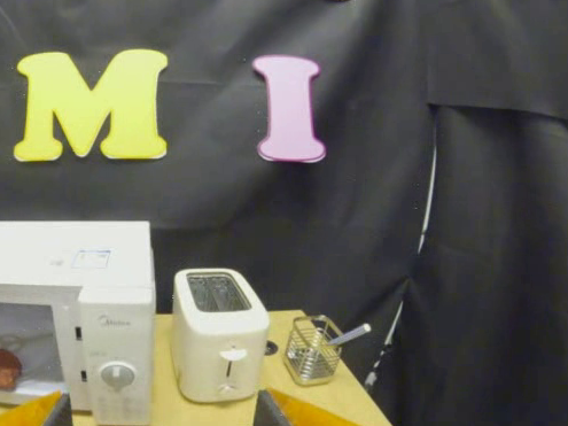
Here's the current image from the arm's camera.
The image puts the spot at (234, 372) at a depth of 48.9 centimeters.
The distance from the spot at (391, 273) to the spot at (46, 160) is 99.0 centimeters.
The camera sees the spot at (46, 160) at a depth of 69.2 centimeters.
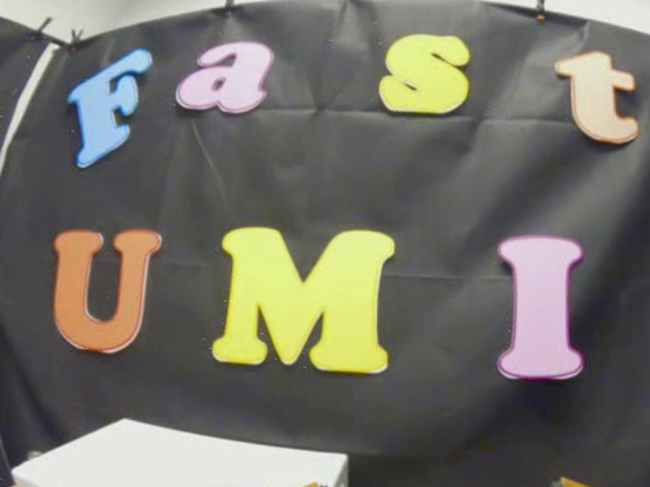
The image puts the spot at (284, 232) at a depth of 90.1 centimeters.
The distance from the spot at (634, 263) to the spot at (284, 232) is 72.4 centimeters.
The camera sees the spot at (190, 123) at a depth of 98.1 centimeters.
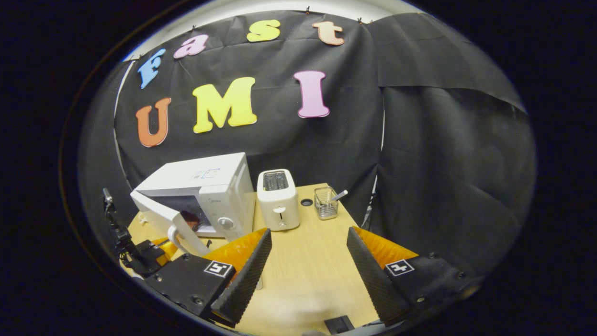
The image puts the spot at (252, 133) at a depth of 76.3 centimeters.
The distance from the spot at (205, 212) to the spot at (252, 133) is 54.0 centimeters.
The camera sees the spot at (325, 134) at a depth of 81.5 centimeters.
